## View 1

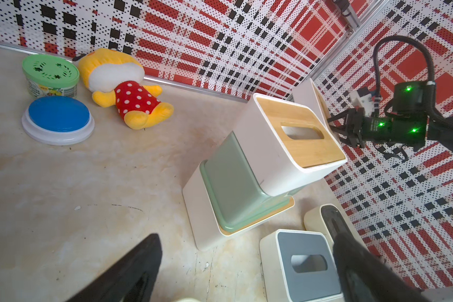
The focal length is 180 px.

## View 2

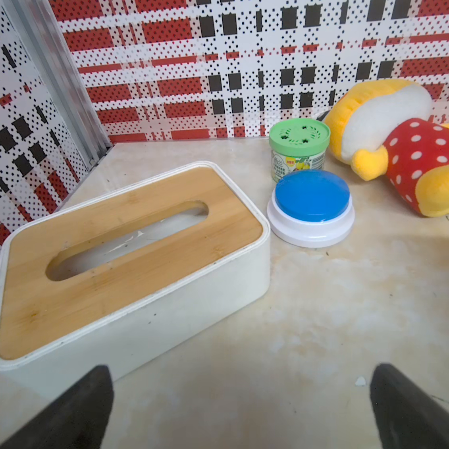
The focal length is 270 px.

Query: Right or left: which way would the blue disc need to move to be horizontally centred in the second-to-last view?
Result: right
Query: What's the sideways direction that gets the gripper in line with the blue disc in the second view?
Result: right
